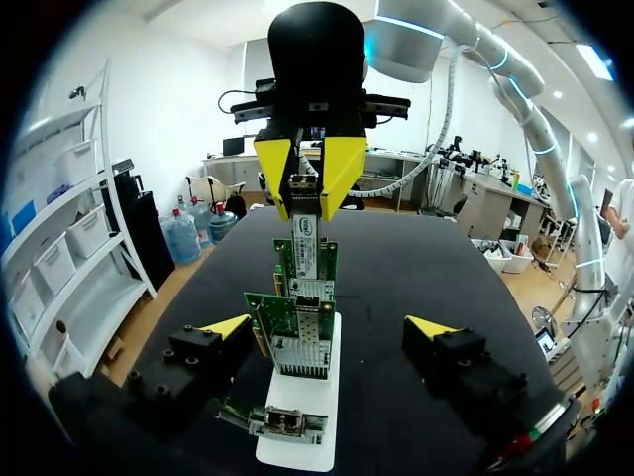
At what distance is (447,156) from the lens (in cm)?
185.1

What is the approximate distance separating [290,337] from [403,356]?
17.6cm

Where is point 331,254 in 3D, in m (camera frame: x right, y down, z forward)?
(0.004, 0.012, 0.204)

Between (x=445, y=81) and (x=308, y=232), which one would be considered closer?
(x=308, y=232)

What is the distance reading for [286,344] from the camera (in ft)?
0.530

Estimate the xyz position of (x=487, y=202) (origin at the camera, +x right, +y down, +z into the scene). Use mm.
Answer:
(1445, -357, 1440)

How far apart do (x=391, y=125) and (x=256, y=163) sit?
205.4 cm

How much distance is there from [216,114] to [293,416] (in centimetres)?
326.7

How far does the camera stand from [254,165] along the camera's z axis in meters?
2.894

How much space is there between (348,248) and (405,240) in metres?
0.156

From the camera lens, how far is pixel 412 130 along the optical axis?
96.50 inches

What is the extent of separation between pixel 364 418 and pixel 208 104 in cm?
318.7

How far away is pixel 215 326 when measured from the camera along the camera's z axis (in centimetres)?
8.2

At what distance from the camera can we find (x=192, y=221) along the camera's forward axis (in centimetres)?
151.4

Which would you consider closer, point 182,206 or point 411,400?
point 411,400

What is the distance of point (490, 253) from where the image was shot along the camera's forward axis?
1.457 metres

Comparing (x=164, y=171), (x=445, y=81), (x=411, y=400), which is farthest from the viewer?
(x=445, y=81)

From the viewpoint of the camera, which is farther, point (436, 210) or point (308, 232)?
point (436, 210)

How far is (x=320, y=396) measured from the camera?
190 millimetres

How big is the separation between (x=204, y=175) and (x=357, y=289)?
274.9 cm

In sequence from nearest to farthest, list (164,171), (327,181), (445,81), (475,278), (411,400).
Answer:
(327,181) < (411,400) < (475,278) < (164,171) < (445,81)

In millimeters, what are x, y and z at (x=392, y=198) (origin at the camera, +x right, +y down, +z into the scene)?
(951, -632, 2869)

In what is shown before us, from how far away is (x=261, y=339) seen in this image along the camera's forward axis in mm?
166
